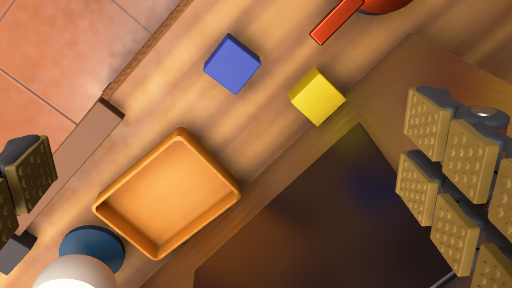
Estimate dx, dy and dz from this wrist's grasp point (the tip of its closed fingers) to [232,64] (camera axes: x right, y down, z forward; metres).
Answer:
(-0.016, -0.091, 0.325)

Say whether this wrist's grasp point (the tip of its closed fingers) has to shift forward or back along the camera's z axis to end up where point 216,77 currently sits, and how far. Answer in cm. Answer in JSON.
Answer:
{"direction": "forward", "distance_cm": 33.0}

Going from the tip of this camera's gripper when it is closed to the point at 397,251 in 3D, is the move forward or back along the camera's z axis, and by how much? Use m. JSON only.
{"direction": "forward", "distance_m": 0.140}

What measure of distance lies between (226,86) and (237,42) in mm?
51

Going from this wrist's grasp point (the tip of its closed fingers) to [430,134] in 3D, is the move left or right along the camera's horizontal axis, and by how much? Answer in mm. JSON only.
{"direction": "right", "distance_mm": 68}

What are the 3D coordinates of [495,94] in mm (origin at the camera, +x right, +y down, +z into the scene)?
(187, -39, 343)

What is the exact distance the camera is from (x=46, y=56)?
4.418 ft

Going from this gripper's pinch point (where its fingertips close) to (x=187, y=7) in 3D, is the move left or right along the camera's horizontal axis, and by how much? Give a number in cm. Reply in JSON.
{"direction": "left", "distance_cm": 6.8}

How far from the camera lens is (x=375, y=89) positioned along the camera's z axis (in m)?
0.497

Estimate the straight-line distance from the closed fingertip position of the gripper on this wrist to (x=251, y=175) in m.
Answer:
0.428

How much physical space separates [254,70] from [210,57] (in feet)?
0.177

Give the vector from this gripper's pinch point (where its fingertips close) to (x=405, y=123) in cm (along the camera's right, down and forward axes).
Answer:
(6.6, -0.9, -0.4)

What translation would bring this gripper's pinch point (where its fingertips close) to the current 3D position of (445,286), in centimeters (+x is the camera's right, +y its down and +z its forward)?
(12.6, 8.5, 10.0)

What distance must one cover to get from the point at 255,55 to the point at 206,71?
6.1 cm

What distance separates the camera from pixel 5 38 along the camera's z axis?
1.317 m

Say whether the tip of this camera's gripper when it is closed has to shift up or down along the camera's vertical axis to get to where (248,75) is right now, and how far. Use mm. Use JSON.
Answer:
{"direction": "up", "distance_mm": 79}

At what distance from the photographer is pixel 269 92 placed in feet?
1.791

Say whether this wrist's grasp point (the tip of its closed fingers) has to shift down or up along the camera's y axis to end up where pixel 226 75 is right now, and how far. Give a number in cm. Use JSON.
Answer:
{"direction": "up", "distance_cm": 7.9}

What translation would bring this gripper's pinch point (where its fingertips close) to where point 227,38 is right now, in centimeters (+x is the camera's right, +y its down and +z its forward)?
(-2.1, -11.7, 31.4)

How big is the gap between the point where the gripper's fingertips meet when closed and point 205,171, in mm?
420
